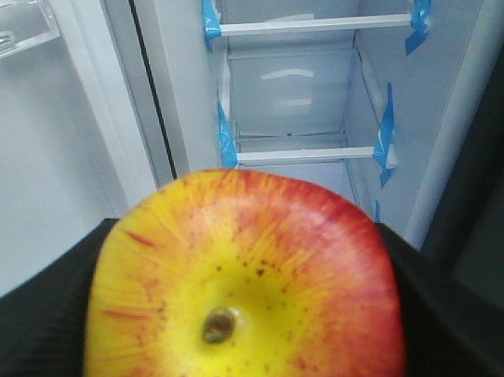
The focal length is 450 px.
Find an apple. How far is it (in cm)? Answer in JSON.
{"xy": [240, 272], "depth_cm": 8.3}
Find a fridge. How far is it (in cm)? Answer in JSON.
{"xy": [174, 54], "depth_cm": 43.0}
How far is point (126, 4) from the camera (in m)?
0.330
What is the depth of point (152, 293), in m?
0.080
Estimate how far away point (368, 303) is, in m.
0.083
